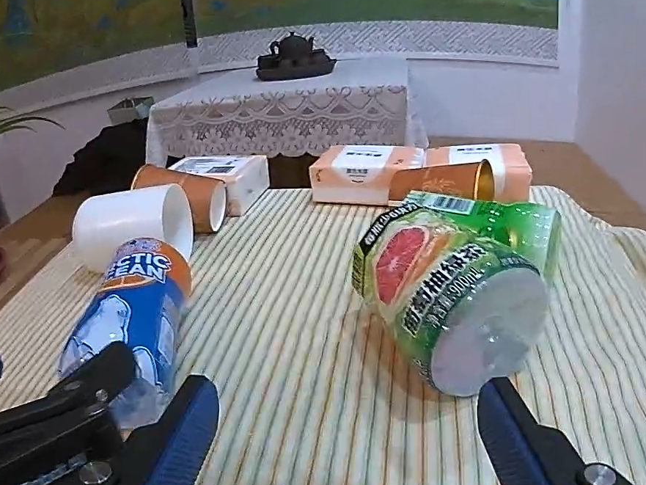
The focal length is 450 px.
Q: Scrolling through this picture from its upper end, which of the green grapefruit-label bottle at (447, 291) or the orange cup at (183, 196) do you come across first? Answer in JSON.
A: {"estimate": "the orange cup"}
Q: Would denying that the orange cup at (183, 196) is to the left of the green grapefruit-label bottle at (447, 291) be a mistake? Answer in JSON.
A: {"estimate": "yes"}
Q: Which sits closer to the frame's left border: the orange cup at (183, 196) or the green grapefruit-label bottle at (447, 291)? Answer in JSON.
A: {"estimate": "the orange cup"}
